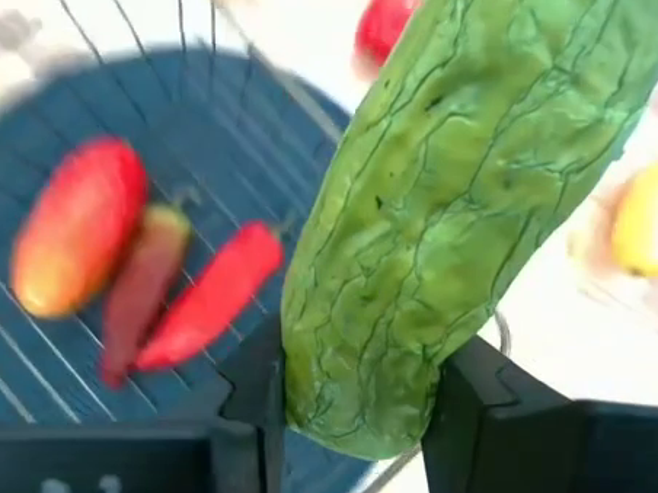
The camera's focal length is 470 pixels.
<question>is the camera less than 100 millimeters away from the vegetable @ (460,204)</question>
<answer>Yes</answer>
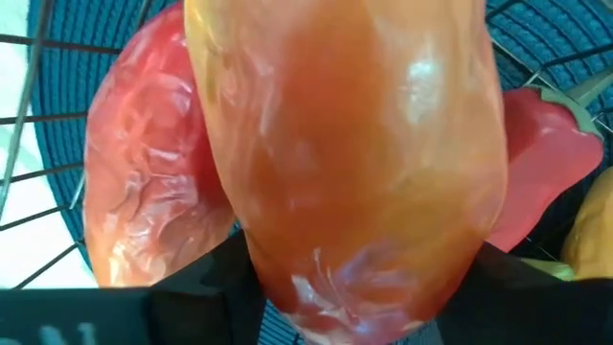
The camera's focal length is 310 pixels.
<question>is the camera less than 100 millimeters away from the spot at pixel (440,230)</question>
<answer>Yes</answer>
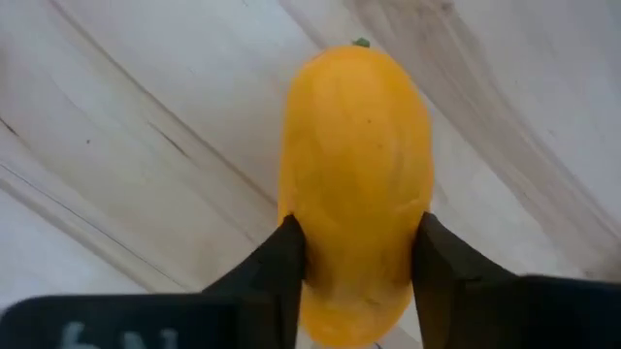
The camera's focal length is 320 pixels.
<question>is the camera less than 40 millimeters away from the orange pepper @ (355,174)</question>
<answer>No</answer>
